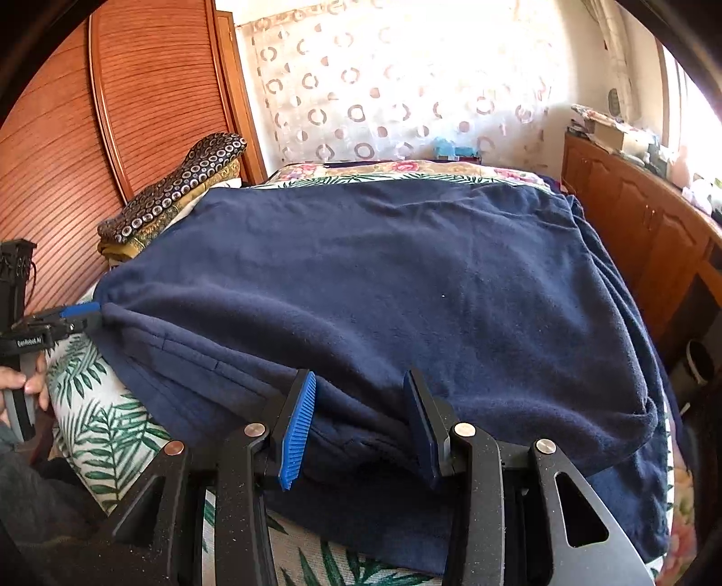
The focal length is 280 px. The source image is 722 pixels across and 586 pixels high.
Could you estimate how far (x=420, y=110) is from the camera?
1.540 meters

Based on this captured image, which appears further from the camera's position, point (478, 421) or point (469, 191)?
point (469, 191)

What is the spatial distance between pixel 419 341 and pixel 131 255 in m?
0.398

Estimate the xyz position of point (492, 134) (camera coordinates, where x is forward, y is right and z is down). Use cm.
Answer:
(148.3, 91.3, -119.1)

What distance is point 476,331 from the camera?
5.22 inches

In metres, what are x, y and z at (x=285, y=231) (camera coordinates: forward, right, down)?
(0.265, -0.072, -0.076)

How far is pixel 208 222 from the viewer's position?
0.304 m

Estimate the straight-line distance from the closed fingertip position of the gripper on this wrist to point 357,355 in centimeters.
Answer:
1.5

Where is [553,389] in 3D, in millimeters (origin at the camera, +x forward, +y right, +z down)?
(100, 88, 37)

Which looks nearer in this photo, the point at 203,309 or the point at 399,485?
the point at 399,485

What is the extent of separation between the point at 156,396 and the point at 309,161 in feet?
7.417

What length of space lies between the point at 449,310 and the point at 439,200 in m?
0.136

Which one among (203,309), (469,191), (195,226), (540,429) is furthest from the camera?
(195,226)

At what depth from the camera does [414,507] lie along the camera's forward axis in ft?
0.282

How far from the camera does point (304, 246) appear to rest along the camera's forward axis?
9.22 inches

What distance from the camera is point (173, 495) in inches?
1.81

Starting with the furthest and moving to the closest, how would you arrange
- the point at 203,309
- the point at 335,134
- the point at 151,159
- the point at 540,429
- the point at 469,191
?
the point at 335,134, the point at 151,159, the point at 469,191, the point at 203,309, the point at 540,429

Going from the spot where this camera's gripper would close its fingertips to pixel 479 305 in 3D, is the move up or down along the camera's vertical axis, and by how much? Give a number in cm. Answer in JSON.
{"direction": "up", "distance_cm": 3.8}

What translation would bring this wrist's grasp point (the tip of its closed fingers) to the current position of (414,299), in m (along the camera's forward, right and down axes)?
(0.029, 0.031, -0.041)

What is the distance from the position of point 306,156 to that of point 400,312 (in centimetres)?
224.2

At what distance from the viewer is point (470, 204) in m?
0.218

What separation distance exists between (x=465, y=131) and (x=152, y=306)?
6.683 feet

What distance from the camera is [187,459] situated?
6.1 cm

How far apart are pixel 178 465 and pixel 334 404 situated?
0.071m

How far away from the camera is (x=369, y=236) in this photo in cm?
21.9

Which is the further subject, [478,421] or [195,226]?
[195,226]

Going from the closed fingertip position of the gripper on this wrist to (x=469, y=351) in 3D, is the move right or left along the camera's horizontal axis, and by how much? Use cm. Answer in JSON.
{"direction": "right", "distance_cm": 5.2}
